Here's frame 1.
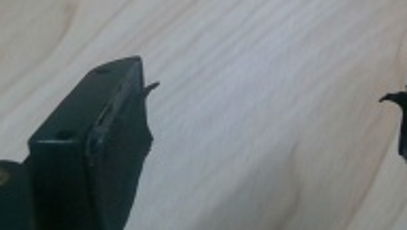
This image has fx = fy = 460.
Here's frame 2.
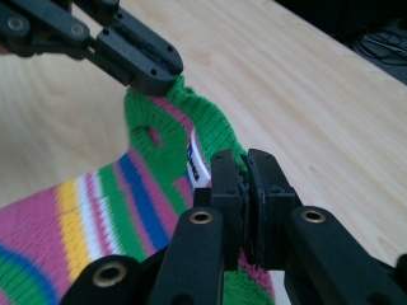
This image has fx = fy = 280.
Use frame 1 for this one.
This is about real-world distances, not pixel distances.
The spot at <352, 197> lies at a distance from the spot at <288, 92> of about 39 millimetres.
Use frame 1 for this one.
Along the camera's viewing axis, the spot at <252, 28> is 163 millimetres out.
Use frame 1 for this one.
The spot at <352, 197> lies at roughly 136 millimetres from the camera.
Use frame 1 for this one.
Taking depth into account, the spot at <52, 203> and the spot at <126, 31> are 100 millimetres apart.
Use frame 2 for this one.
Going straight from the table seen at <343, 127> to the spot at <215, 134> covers 181 millimetres.
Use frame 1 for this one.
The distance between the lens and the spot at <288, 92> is 152 millimetres.
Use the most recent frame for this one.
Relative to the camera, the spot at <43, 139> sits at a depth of 262 millimetres.
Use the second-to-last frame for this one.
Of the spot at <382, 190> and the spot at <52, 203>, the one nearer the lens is the spot at <52, 203>.
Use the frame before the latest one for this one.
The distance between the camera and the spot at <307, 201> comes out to 137 millimetres.
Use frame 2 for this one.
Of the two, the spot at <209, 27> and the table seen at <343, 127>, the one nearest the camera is the table seen at <343, 127>.
